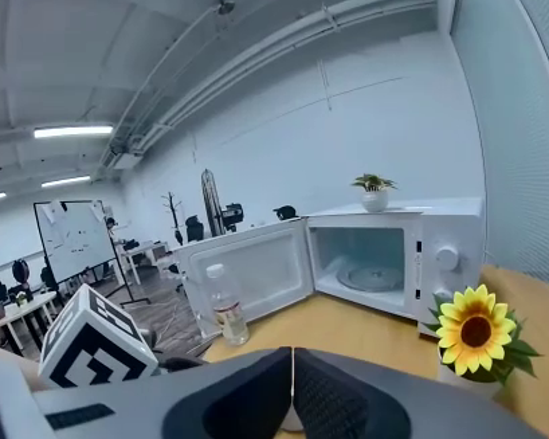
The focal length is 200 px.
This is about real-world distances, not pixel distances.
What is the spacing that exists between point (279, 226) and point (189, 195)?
351.3cm

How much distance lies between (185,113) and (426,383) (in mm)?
3603

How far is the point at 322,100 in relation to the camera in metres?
2.165

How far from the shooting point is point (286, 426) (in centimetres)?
20.2

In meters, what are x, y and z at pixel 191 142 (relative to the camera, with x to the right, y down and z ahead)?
(-1.488, -1.379, 3.493)

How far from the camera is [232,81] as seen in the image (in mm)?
2356

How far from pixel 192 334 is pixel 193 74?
3.596 meters

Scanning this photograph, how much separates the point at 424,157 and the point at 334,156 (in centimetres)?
92.8

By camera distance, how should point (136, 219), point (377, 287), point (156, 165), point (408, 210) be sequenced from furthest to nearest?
point (136, 219) > point (156, 165) > point (377, 287) > point (408, 210)

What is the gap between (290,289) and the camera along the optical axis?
566 mm

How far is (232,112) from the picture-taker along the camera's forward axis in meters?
2.897

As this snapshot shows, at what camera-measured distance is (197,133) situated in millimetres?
3365

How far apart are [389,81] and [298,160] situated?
133.2 cm

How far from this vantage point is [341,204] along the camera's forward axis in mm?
2162

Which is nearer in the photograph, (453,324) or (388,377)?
(388,377)

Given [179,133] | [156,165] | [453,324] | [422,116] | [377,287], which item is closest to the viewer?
[453,324]

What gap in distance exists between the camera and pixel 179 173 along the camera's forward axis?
378.6 centimetres

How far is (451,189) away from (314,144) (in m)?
1.517

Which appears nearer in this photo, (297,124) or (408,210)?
(408,210)

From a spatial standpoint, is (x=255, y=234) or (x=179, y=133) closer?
(x=255, y=234)

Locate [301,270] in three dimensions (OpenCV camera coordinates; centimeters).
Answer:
(7.8, 15.0, 57.8)

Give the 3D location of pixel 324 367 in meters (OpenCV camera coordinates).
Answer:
(0.021, 0.066, 0.074)

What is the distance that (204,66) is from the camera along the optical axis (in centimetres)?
268.4
